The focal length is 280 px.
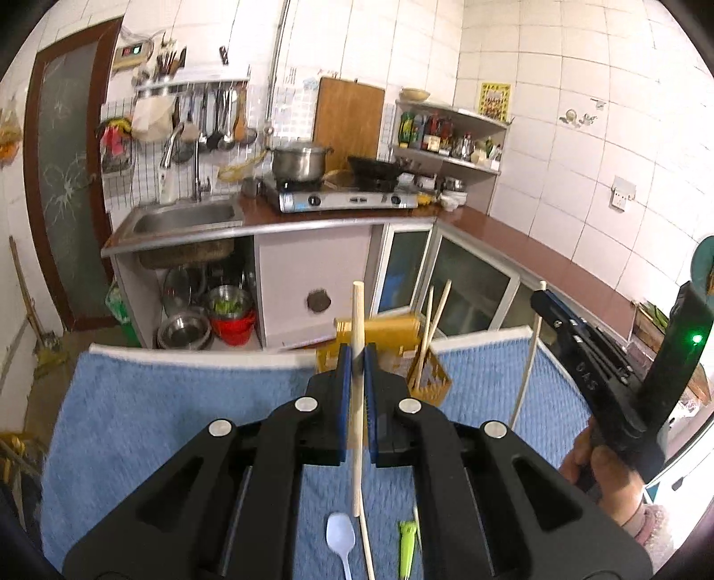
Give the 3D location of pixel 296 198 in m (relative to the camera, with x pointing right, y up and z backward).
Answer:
(-0.239, 0.341, -1.039)

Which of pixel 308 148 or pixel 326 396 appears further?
pixel 308 148

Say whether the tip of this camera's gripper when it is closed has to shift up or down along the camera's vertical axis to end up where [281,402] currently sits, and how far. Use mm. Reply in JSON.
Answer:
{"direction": "down", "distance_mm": 144}

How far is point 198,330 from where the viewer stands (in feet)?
3.847

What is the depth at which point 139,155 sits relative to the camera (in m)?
0.957

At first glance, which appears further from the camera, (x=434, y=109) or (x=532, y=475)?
(x=434, y=109)

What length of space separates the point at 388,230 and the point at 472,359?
0.851 metres

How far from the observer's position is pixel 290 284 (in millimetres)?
1219

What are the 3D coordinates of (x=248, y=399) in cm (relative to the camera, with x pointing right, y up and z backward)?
(-16.5, -17.5, -37.3)

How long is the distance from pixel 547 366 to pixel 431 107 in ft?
5.166

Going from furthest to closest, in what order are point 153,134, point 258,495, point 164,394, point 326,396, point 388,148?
point 388,148 → point 153,134 → point 164,394 → point 326,396 → point 258,495

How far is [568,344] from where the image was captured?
13.9 centimetres

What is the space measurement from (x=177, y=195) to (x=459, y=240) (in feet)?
4.766

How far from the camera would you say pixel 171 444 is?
27.0 cm

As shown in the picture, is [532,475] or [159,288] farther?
[159,288]

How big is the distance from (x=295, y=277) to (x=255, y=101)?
944 millimetres

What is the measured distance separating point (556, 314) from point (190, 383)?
1.593 ft

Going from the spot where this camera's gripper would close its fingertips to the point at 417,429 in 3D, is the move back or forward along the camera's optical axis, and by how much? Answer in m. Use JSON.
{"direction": "back", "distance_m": 0.061}

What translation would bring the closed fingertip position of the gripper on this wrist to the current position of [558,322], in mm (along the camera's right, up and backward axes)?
(156, 6, -40)

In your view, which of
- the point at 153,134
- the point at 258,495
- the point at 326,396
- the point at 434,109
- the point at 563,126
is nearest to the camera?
the point at 258,495

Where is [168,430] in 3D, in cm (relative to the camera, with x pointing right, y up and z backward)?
(-27.0, -21.0, -28.6)

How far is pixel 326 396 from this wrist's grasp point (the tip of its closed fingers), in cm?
4.5

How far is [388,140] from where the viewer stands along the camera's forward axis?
5.354ft

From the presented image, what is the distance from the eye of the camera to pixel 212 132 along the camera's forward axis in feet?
3.414

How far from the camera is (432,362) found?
1.125 ft

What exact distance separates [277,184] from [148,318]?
881 mm

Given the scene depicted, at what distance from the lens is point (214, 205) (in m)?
1.113
